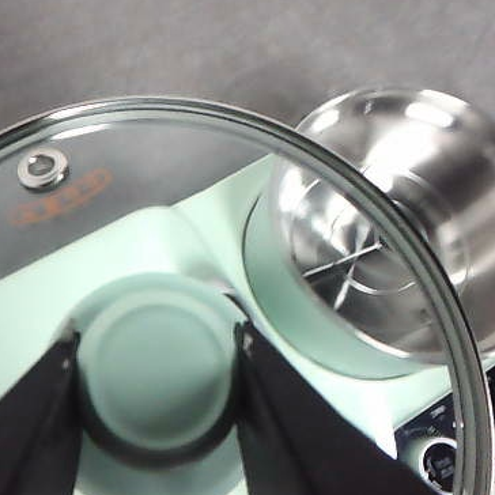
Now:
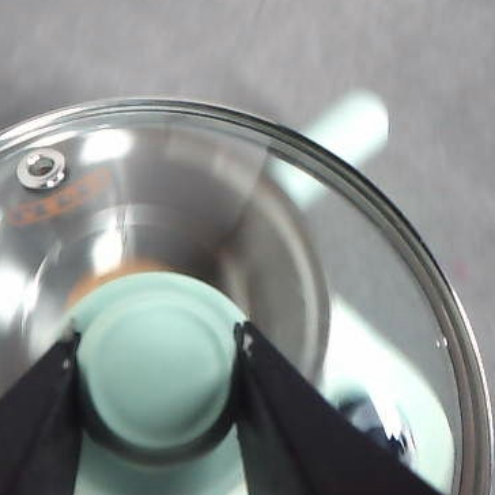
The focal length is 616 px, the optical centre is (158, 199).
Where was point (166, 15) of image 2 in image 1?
[401, 21]
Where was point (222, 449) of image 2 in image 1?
moved
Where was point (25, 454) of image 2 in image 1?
on the gripper
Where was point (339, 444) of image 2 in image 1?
on the gripper
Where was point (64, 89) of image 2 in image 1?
[305, 63]
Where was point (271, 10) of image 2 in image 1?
[493, 36]
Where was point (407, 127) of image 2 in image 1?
out of view
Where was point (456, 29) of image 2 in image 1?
out of view
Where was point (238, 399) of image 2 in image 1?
on the gripper
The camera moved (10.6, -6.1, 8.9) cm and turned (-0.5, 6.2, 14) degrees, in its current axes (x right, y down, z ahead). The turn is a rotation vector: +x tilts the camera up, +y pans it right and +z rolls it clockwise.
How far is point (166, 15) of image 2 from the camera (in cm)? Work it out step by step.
Match in image 1: (401, 21)
Lens distortion: small
Without the rotation = (401, 21) rotated by (0.5, -6.2, -14) degrees = (279, -23)
Shift in x = 279 − 166 = 113 px
Pixels from centre = 279 − 158 = 121 px
Depth = (focal length × move right − pixels from centre × move ahead) / shift = (616 × 10.6 − 121 × 8.9) / 113 = (6529.6 − 1076.9) / 113 = 5452.7 / 113 = 48.3 cm
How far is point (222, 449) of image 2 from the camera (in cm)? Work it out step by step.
Match in image 1: it moved, so can't triangulate
Depth ≈ 11.4 cm
